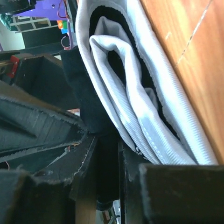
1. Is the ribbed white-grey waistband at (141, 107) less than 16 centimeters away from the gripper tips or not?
Yes
